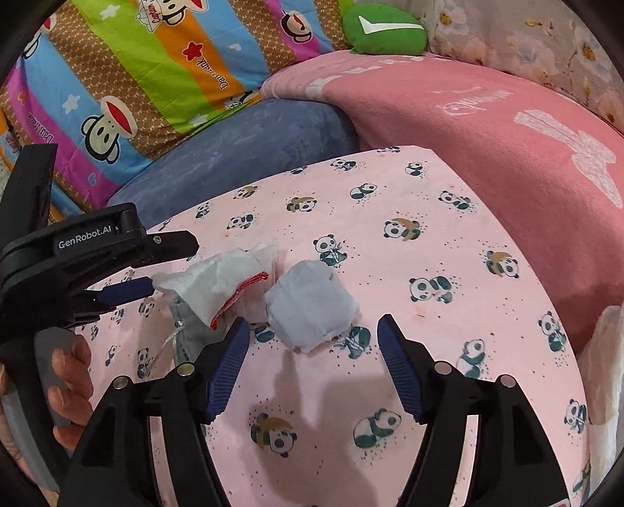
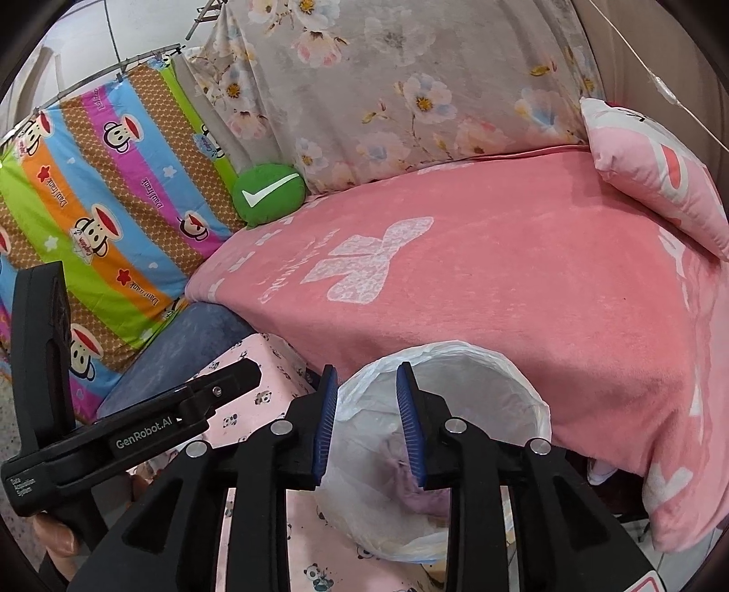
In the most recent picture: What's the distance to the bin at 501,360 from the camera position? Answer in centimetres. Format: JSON {"result_cm": 27.9}
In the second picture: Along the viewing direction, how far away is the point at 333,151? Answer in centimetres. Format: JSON {"result_cm": 98.0}
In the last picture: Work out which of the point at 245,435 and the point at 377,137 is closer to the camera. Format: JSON {"result": "point at 245,435"}
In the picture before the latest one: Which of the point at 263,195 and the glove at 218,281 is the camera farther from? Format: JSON {"result": "point at 263,195"}
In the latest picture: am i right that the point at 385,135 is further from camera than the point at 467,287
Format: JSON {"result": true}
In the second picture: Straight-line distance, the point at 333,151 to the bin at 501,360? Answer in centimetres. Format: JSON {"result_cm": 100.2}
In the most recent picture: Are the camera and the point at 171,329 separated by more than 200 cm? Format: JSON {"result": false}
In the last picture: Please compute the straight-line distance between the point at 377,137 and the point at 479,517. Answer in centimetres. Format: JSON {"result_cm": 101.3}
